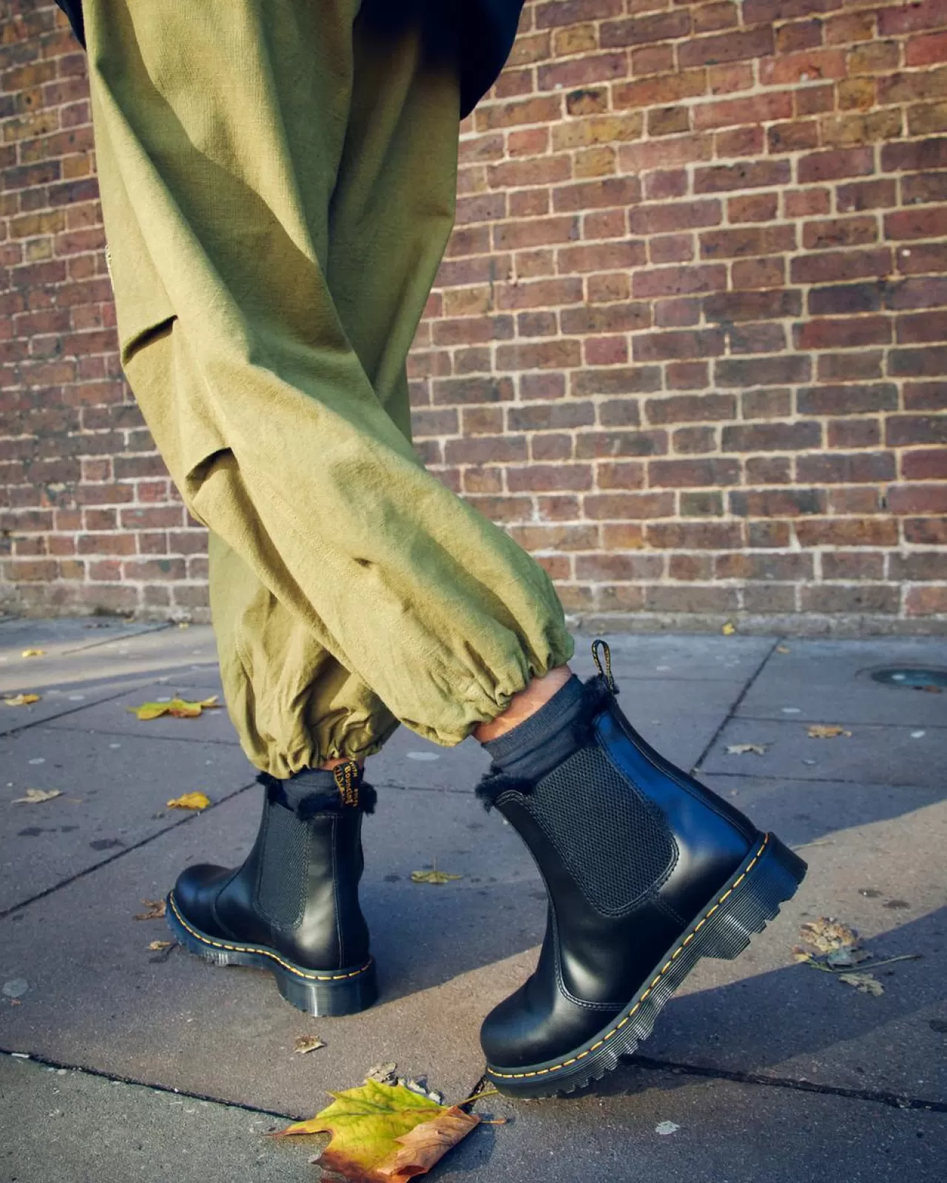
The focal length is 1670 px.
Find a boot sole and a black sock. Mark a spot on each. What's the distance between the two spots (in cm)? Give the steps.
Boot sole: at (672, 971), depth ≈ 121.8 cm
Black sock: at (540, 736), depth ≈ 120.9 cm
Gap in the image plane ≈ 19.8 cm
Depth gap = 121.8 - 120.9 = 0.9 cm
Distance = √(gap in the image plane² + depth gap²) = √(19.8² + 0.9²) = 19.8 cm
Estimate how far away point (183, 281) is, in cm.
118.1
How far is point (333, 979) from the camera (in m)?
1.377
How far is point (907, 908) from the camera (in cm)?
152.9
